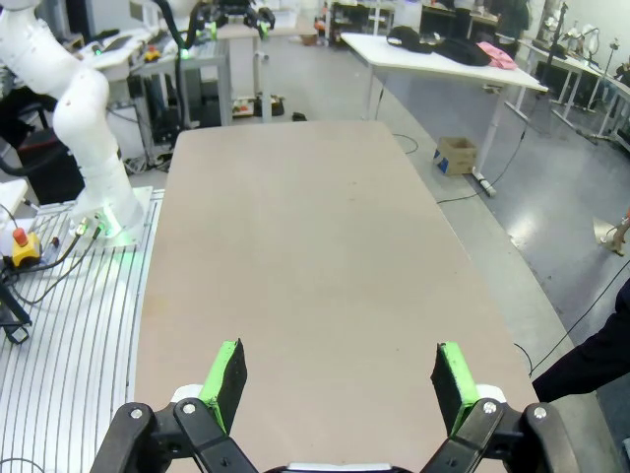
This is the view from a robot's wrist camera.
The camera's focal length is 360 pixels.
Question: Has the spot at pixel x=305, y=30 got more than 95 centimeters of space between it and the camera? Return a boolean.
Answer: true

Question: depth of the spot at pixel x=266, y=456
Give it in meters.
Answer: 0.398 meters

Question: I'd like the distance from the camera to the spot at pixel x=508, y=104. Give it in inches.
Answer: 146.0 inches

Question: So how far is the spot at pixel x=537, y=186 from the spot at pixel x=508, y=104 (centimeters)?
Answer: 188.8 centimeters

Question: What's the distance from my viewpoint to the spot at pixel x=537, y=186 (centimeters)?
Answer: 247.2 centimeters

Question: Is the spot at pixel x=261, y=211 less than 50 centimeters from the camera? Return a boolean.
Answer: false

